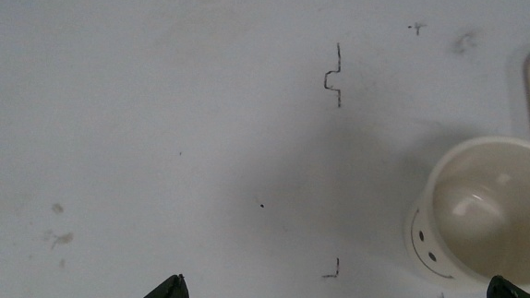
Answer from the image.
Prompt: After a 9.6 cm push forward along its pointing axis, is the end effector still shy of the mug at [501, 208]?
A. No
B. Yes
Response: B. Yes

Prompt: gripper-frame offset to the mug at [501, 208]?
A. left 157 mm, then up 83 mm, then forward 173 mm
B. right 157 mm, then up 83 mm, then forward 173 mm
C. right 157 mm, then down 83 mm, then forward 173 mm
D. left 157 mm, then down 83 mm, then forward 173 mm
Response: C. right 157 mm, then down 83 mm, then forward 173 mm

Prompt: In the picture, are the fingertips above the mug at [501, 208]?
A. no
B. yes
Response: A. no

